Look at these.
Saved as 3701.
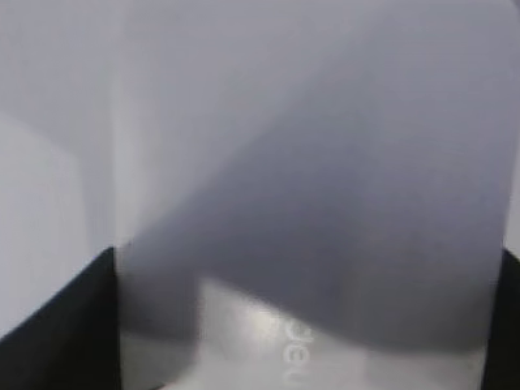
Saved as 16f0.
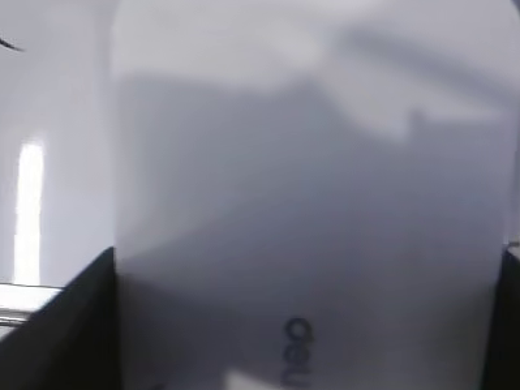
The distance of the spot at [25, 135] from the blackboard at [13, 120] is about 1 cm.
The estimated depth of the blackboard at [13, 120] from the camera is 30 cm.
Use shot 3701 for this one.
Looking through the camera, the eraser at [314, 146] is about 10 cm away.
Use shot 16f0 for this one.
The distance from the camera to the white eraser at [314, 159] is 10 cm.
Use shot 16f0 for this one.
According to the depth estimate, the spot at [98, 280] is 10 cm from the camera.
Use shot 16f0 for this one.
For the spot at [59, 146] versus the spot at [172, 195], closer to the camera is the spot at [172, 195].
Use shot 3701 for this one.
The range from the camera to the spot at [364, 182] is 10 cm.
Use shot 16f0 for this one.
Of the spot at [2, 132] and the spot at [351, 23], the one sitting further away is the spot at [2, 132].
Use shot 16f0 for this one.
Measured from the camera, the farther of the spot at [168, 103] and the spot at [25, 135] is the spot at [25, 135].
